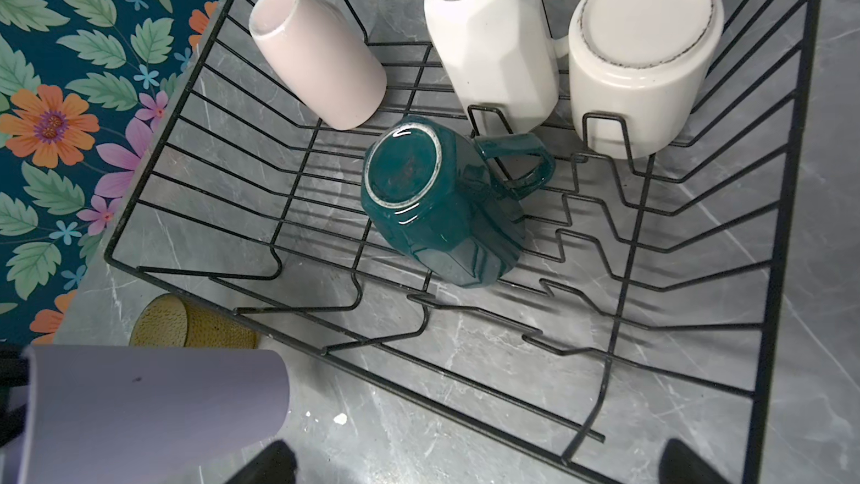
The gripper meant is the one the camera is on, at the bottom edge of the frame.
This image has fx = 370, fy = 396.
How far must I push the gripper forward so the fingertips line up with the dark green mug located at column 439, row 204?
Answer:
11.9 cm.
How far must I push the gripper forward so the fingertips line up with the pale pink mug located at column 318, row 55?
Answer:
28.3 cm.
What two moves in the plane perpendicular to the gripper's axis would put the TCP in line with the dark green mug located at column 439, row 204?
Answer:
Left 1.5 cm and up 2.2 cm.
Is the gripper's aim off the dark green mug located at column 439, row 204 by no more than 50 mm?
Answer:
Yes.
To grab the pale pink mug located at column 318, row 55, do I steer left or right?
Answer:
Left.
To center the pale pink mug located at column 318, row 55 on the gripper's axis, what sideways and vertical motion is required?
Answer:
Left 12.7 cm and up 8.6 cm.
